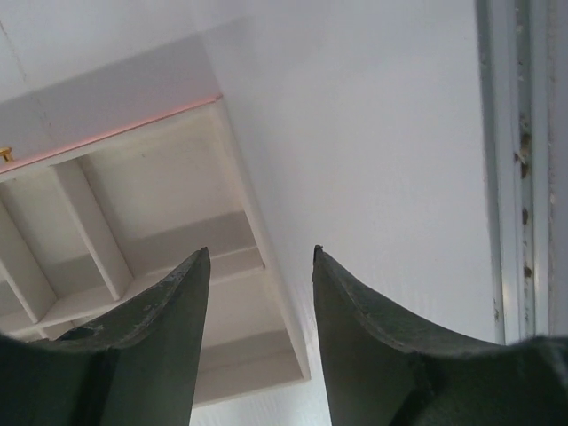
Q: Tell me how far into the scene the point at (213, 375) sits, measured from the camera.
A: approximately 23.6 cm
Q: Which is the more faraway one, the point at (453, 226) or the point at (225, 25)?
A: the point at (453, 226)
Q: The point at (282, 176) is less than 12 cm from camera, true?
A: no
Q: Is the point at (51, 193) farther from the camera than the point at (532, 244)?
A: no
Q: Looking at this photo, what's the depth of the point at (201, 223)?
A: approximately 20.6 cm
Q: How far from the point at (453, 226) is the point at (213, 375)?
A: approximately 16.9 cm
